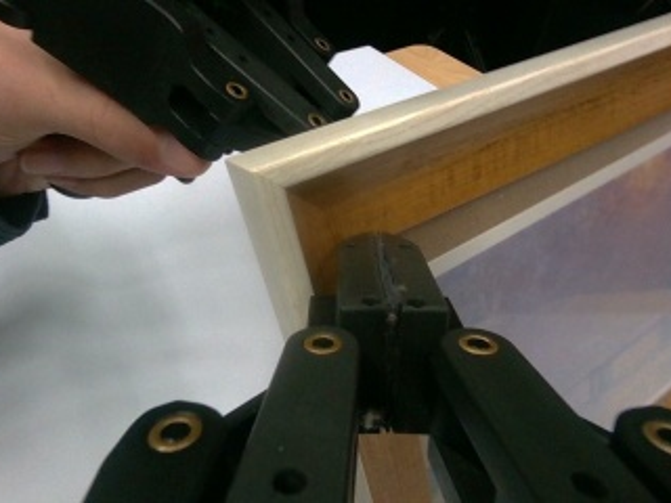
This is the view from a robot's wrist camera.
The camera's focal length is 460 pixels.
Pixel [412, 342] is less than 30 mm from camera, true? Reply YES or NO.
NO.
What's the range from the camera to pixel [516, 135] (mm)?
About 129 mm.
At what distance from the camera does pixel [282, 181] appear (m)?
About 0.088 m.
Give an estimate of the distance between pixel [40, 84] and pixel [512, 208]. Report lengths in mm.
About 140 mm.
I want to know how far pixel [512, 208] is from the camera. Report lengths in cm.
About 14.6 cm.
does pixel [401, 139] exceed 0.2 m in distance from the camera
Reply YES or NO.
NO.
